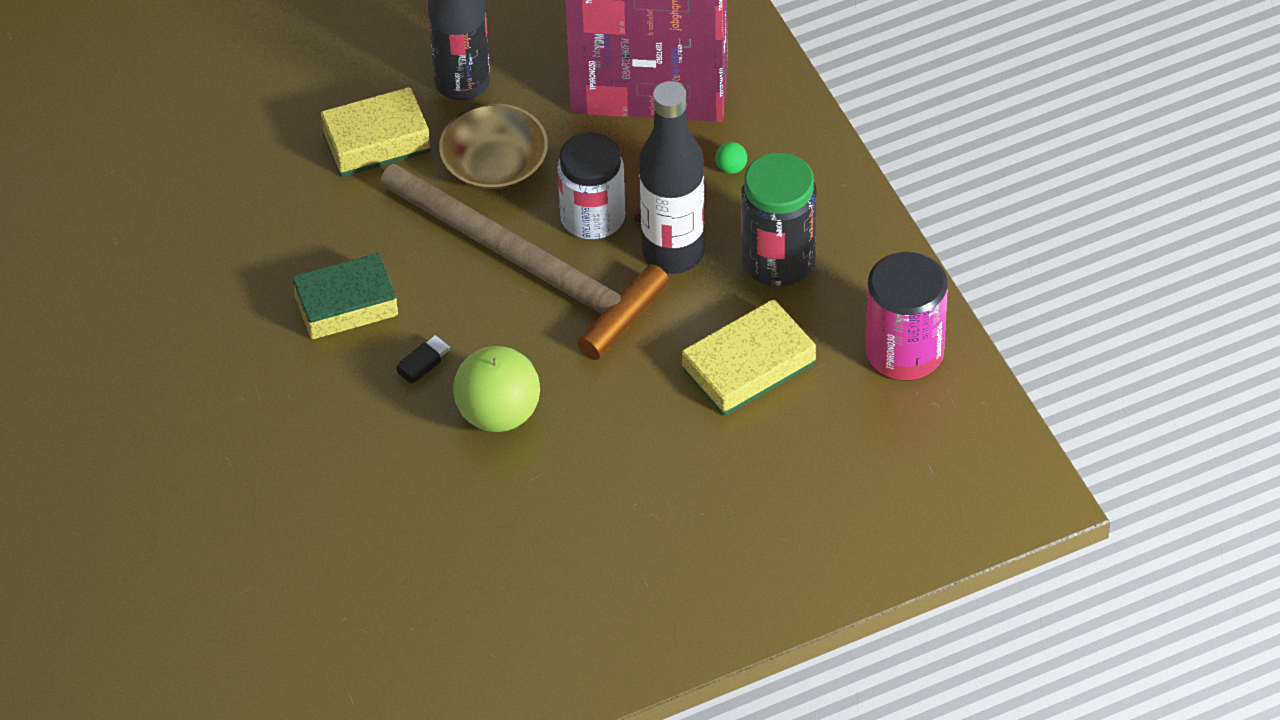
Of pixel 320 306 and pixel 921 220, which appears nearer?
pixel 320 306

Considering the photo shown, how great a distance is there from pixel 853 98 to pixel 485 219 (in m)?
1.210

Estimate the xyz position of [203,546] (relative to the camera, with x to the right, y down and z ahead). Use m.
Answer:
(-0.401, 0.171, 4.303)

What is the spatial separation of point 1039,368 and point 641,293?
1.044 metres

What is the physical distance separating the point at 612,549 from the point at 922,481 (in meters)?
0.295

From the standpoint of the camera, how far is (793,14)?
5706 millimetres

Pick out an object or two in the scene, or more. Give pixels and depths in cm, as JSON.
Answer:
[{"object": "ball", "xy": [731, 157], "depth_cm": 453.4}, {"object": "hammer", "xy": [538, 262], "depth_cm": 446.5}]

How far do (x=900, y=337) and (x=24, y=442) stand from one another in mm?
823

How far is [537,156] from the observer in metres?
4.555

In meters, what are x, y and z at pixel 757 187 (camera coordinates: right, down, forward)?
(0.110, -0.161, 4.384)

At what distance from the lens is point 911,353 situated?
4363 millimetres

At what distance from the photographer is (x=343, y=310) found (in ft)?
14.516

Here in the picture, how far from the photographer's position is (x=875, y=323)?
171.29 inches

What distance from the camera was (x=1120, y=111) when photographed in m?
5.603

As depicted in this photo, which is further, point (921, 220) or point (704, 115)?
point (921, 220)

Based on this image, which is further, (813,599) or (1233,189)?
(1233,189)

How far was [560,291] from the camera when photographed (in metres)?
4.474

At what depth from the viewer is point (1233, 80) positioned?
18.468 feet
